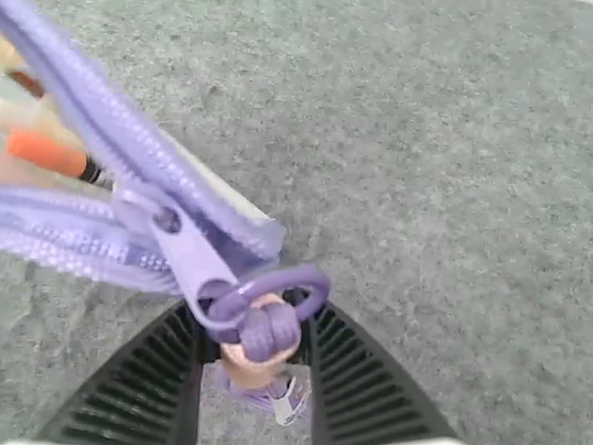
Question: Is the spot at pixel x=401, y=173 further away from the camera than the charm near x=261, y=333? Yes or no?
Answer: yes

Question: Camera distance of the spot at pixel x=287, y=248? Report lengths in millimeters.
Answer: Roughly 288 millimeters.

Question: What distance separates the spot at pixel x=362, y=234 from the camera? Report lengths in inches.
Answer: About 11.7 inches from the camera.

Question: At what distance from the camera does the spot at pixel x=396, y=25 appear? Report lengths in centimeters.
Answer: It's 37.3 centimeters away.

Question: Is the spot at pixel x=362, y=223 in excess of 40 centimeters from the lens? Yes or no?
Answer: no

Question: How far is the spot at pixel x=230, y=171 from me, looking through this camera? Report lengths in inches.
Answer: Looks like 12.0 inches.

